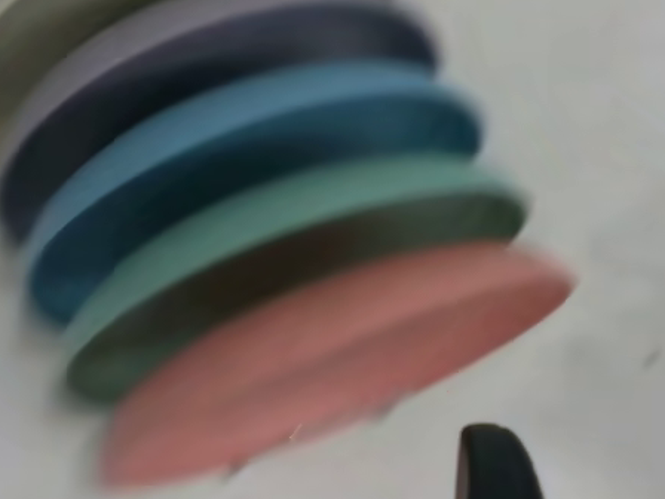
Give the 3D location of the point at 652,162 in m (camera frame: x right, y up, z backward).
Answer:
(0.193, 0.052, -0.558)

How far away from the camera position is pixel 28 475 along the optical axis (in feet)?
1.386

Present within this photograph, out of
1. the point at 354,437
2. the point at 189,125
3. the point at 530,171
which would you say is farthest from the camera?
the point at 530,171

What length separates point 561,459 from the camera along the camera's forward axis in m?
0.479

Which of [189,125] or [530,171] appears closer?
[189,125]

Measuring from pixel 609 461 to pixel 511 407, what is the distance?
0.193 feet

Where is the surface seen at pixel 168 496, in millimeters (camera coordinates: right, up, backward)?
(-79, -119, -432)

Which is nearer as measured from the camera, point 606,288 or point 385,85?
point 385,85

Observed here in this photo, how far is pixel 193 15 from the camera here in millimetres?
299

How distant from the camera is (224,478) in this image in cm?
44.0

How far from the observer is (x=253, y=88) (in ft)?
0.987

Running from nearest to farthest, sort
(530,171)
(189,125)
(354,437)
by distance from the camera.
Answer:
(189,125)
(354,437)
(530,171)

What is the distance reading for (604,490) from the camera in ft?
1.568

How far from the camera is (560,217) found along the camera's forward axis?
53.1 centimetres

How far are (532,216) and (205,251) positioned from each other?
28.7 cm

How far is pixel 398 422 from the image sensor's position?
0.468 meters

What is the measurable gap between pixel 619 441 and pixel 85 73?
0.342 m

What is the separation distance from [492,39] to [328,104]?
0.953 ft

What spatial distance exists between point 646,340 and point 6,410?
13.47 inches

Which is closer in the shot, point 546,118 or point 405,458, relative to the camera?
point 405,458

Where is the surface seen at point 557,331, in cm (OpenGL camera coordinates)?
(12.4, -4.6, -50.4)

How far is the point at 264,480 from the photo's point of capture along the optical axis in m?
0.444

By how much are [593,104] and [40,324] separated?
0.348 metres
